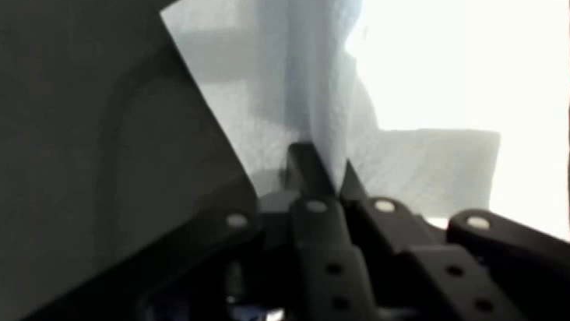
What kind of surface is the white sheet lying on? It's lying on a plain, dark grey surface.
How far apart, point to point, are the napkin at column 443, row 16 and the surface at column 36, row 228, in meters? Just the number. 0.135
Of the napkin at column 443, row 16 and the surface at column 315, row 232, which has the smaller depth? surface at column 315, row 232
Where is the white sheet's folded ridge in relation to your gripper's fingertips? right at the fingertips, between them
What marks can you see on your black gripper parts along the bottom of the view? round, screw-like dots
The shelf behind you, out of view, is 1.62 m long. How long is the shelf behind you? The shelf behind me is 1.62 m long.
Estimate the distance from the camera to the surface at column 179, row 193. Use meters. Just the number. 0.173
